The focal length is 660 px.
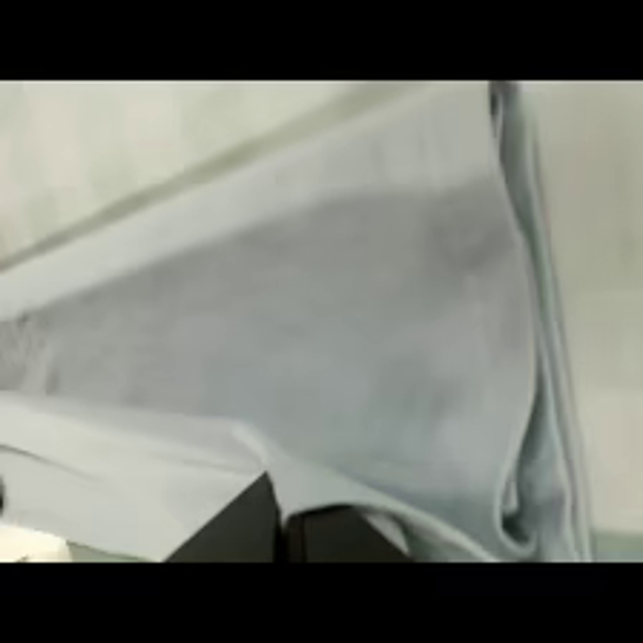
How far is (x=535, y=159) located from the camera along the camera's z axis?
18.4 centimetres

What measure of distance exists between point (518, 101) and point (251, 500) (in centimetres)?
13.1

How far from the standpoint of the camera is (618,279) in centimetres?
17.9

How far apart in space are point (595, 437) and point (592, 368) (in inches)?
0.85

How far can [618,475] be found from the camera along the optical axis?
0.639 feet

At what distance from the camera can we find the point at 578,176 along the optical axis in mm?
178

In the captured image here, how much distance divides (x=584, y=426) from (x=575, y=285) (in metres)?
0.043

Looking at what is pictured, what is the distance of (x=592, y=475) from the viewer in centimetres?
20.0

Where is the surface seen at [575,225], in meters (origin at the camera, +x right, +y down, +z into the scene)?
(0.082, -0.037, 0.183)

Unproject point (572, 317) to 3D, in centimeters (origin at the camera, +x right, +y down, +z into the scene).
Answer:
(8.5, -1.2, 19.1)

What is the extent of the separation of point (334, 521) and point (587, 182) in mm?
113

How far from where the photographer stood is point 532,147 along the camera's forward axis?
18.4cm

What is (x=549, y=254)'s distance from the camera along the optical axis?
190mm

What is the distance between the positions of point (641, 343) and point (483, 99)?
81mm

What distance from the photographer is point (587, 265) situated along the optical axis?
7.23 inches

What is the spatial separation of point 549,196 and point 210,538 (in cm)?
13.1

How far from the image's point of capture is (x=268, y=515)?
0.156 m

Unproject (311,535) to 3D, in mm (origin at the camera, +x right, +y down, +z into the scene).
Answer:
(7, 40, 148)
